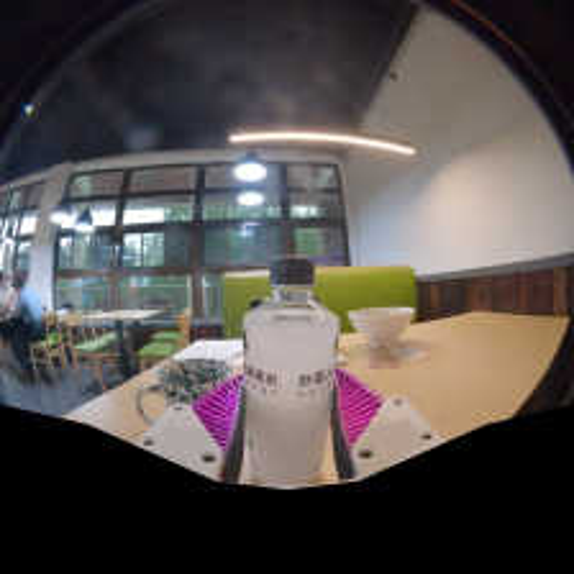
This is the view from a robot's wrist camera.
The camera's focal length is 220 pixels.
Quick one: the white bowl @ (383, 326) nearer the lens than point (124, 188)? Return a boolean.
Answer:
true
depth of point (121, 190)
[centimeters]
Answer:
Roughly 236.5 cm.
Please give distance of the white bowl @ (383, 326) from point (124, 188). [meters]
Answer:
~3.599 m
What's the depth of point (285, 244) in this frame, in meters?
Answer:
I'd say 2.868 m.
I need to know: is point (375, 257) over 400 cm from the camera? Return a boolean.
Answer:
false
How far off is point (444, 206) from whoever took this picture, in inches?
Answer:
It's about 42.1 in away.
